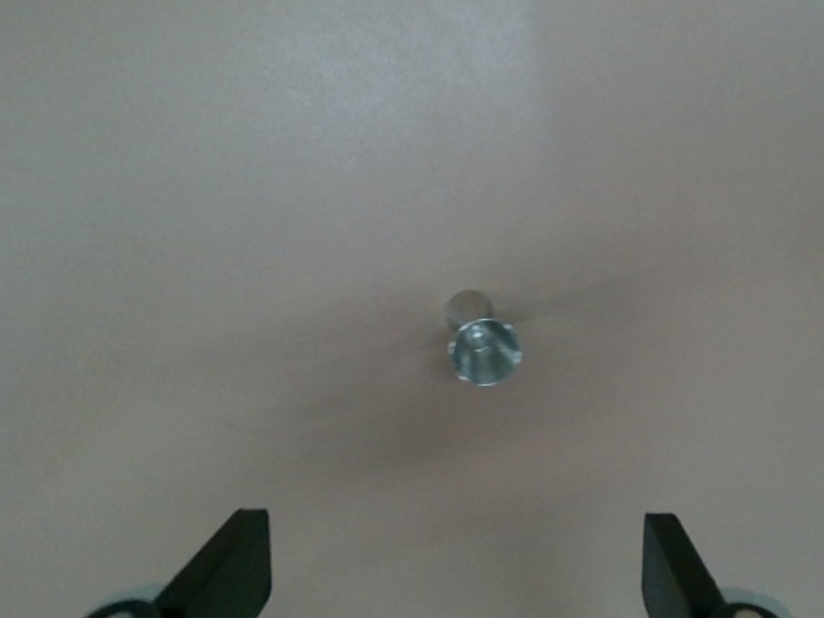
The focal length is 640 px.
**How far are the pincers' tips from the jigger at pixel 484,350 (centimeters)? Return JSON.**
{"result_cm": 27.6}

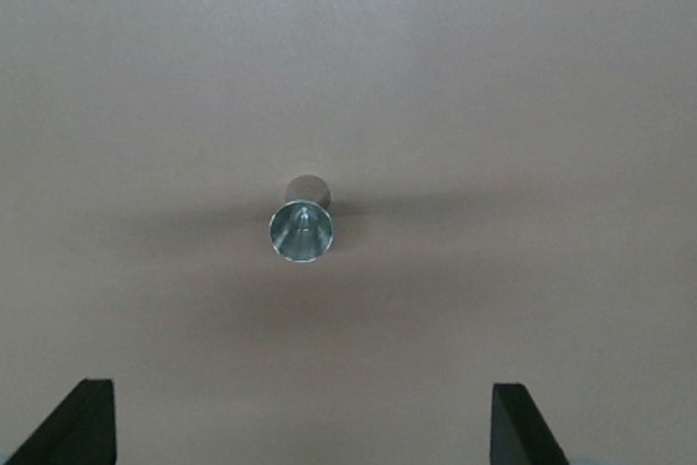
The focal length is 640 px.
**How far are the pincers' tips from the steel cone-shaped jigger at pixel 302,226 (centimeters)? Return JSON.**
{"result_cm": 31.8}

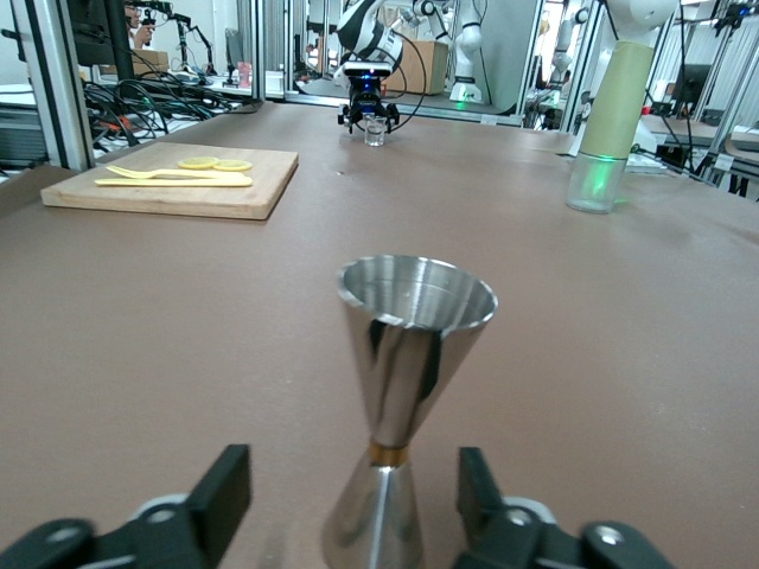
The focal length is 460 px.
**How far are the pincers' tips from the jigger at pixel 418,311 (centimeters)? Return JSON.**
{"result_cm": 5.9}

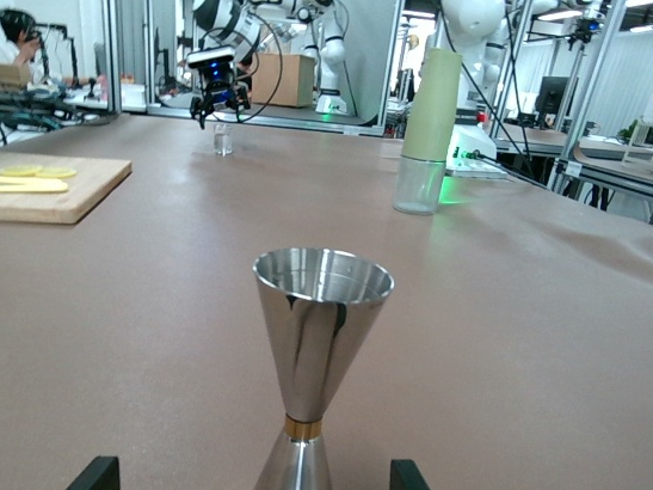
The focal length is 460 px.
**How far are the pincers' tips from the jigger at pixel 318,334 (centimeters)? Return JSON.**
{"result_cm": 5.8}

